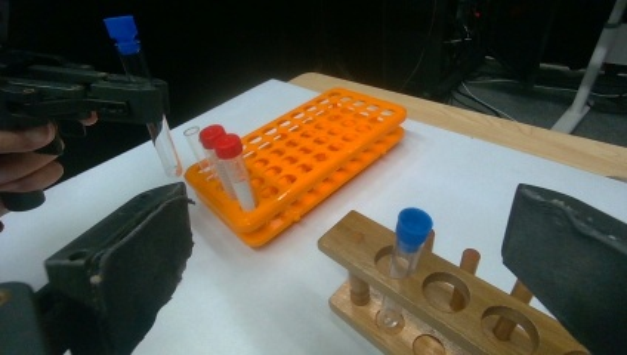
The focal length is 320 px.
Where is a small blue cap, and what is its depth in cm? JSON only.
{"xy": [414, 225], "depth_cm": 15.2}
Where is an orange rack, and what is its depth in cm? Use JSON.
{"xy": [312, 148], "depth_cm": 34.8}
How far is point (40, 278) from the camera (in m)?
0.32
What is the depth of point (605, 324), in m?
0.06
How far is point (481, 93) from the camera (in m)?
1.73
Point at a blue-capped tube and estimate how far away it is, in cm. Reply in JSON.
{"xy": [120, 25], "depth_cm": 19.4}
